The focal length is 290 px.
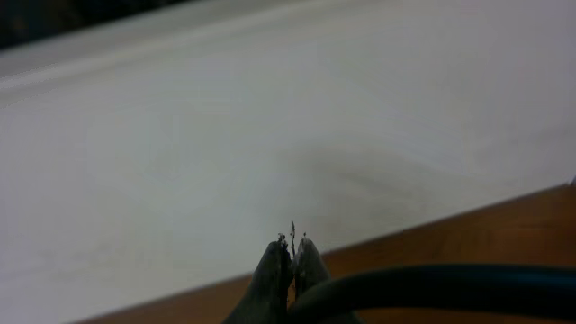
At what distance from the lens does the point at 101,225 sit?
0.35m

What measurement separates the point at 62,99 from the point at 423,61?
0.34m

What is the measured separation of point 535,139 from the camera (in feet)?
1.31

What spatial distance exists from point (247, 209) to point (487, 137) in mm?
328

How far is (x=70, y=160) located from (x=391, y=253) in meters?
0.43

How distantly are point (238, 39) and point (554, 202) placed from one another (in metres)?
0.54

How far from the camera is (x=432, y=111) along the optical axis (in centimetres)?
33.8

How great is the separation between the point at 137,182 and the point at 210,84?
14.2 centimetres

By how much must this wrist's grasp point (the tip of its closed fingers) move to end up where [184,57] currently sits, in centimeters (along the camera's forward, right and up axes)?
(15.9, -8.8, 12.5)

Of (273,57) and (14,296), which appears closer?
(273,57)

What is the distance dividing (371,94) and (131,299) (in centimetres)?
45.9

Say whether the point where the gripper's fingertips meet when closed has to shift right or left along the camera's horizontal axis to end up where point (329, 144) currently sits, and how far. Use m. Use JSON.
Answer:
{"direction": "right", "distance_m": 0.052}

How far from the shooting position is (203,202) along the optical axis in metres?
0.35

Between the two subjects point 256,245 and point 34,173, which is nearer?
point 34,173

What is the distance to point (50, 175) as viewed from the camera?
297mm

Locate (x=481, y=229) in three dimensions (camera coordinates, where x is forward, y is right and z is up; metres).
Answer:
(0.445, 0.301, -0.105)

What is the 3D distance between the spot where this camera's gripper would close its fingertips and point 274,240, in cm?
34.0

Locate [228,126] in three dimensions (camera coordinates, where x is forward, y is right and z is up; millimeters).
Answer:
(301, -59, 35)

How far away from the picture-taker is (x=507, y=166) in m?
0.42

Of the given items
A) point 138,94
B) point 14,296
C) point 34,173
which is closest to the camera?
point 138,94

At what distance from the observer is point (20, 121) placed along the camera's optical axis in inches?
10.21

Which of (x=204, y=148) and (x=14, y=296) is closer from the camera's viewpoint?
(x=204, y=148)

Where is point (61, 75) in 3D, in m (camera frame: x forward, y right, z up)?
(0.251, -0.194, 0.074)

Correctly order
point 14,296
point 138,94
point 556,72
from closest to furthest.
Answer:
point 138,94, point 556,72, point 14,296

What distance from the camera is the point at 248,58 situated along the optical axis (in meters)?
0.26

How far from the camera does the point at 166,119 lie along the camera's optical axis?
0.28 meters

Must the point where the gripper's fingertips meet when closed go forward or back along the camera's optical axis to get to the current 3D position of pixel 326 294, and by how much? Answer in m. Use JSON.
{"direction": "back", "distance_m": 0.037}
